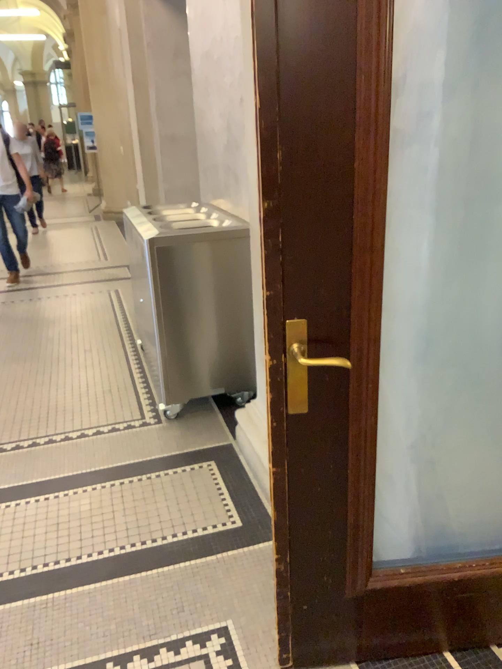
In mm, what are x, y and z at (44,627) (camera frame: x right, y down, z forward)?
(-670, 952, 1814)

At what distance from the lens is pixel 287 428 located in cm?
135

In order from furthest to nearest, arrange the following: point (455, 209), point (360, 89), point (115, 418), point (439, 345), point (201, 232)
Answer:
point (115, 418) → point (201, 232) → point (439, 345) → point (455, 209) → point (360, 89)

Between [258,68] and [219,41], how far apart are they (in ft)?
7.19

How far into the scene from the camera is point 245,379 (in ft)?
9.56

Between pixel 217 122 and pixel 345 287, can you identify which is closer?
pixel 345 287

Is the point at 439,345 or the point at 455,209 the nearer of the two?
the point at 455,209

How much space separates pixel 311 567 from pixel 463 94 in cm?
126

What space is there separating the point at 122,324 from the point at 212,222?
1843 millimetres

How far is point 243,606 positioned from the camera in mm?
1862

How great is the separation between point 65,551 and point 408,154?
6.04ft

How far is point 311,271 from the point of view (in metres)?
1.23

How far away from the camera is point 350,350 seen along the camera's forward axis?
1.30 metres

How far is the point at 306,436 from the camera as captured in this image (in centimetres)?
137

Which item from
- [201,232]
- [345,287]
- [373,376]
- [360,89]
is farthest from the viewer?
[201,232]

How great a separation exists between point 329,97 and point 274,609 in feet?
4.92

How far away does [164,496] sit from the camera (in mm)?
2432

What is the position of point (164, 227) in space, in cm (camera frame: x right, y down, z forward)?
(-44, -53, 284)

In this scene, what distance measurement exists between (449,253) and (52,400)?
260 cm

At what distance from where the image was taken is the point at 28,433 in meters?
2.96

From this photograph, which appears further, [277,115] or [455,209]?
[455,209]

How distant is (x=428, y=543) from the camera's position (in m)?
1.80

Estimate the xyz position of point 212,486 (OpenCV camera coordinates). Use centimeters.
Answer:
(-18, 68, 249)
